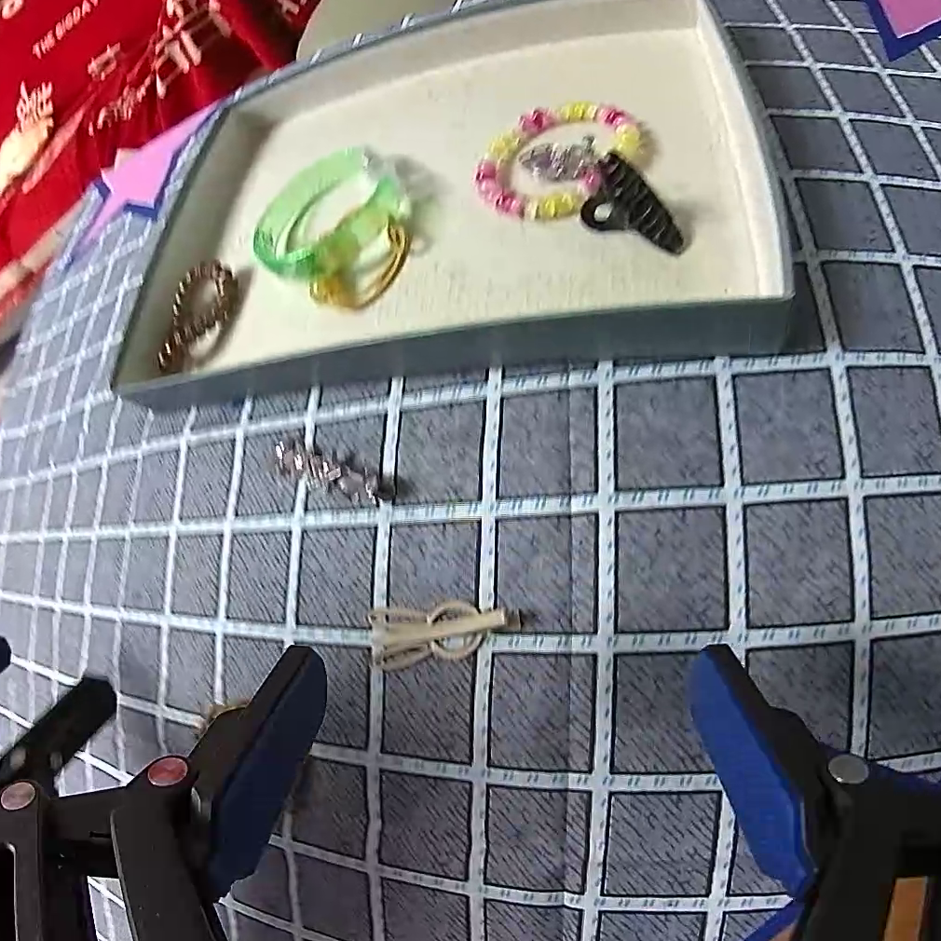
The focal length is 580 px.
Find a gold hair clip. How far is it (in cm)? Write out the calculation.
Location: (443, 625)
Edges: (443, 603), (448, 659)
Size in pixels = sqrt((448 - 443)**2 + (659 - 603)**2) = 56 px
True size ~ 1.8 cm
Depth = focal length * true size / size in pixels = 580 * 1.8 / 56 = 18.6 cm
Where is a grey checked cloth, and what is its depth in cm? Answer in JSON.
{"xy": [707, 448], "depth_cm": 16.7}
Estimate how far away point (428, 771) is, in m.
0.17
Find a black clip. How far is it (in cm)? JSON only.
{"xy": [636, 209], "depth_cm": 17.1}
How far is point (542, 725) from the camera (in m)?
0.16
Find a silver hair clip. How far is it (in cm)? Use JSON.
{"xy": [334, 470], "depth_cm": 19.9}
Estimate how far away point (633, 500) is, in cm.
17.0
